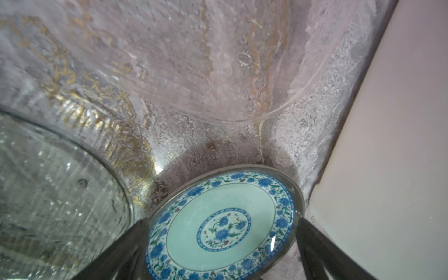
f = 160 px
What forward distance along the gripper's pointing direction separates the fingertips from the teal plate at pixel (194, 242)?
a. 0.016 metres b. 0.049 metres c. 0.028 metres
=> c. 0.028 metres
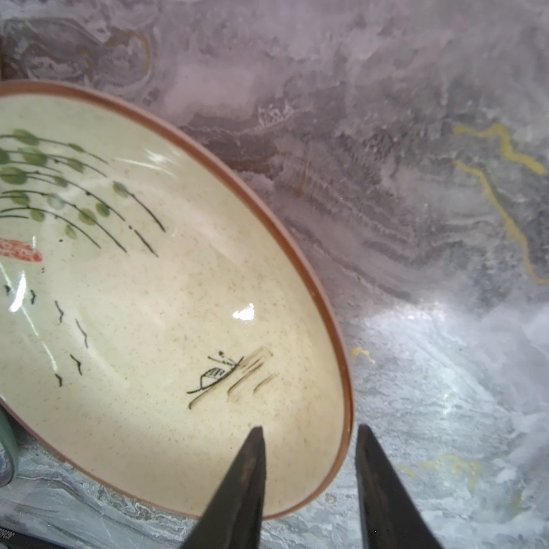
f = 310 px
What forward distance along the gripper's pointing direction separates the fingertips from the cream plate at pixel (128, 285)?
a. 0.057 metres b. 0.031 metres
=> a. 0.057 metres
